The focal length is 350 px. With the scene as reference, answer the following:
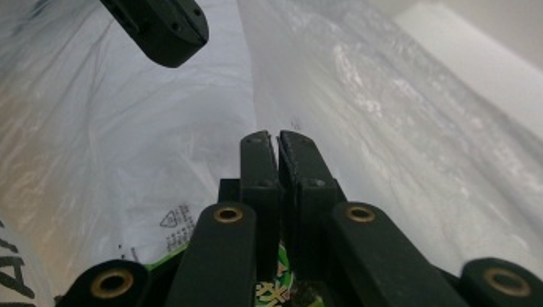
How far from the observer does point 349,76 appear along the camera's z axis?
0.346 meters

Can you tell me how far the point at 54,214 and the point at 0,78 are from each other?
182mm

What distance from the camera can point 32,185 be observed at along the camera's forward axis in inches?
13.56

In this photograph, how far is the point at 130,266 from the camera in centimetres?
5.9

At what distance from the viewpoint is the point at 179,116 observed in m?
0.349

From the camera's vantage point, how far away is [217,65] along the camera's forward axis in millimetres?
377

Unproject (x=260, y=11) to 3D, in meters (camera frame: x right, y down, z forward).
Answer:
(-0.013, -0.168, 0.405)

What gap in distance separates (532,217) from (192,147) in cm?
28.7

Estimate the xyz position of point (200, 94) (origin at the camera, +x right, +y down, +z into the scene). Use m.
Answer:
(-0.076, -0.063, 0.360)

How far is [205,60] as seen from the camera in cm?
38.2

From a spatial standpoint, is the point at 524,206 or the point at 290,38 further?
the point at 290,38

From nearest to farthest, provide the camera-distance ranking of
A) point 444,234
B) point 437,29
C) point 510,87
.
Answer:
point 444,234, point 510,87, point 437,29

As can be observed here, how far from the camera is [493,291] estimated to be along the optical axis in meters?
0.056

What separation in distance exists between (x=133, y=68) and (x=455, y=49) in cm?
34.0

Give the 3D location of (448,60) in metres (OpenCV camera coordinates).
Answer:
(0.172, -0.090, 0.341)

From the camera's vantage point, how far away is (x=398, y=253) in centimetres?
6.2

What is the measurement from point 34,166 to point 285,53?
0.296 m

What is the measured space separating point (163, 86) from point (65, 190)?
148 mm

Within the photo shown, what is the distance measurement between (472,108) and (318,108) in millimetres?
136

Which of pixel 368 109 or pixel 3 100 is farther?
pixel 3 100

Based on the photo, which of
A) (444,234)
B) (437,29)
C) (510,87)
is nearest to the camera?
(444,234)

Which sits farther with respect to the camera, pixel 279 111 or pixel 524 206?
pixel 279 111

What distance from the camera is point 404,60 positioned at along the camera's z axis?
34.7cm
